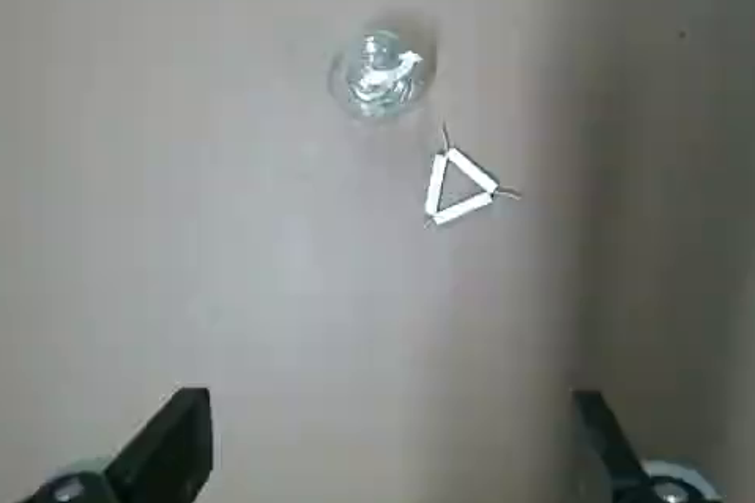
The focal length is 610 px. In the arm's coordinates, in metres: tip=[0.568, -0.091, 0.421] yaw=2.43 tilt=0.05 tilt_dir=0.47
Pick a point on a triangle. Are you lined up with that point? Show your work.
Triangle: at (440, 185)
Where the gripper would land: (433, 177)
Error right in the image ≈ 0.007 m
Error up in the image ≈ -0.008 m
Image right, in the arm's axes = (cos(yaw), sin(yaw)) = (cos(2.43), sin(2.43)) = (-0.757, 0.653)
Image up, in the arm's axes = (-sin(yaw), cos(yaw)) = (-0.653, -0.757)
Move = error right * image right + error up * image up = 0.007 * (-0.757, 0.653) + (-0.008) * (-0.653, -0.757) = (0.000, 0.011) m
New position = tip + move = (0.568, -0.091) + (0.000, 0.011) = (0.568, -0.080) m
Length of the move = sqrt(0.000^2 + 0.011^2) = 0.011 m
Lined up (within 0.02 m)? 0.011 < 0.02, so yes
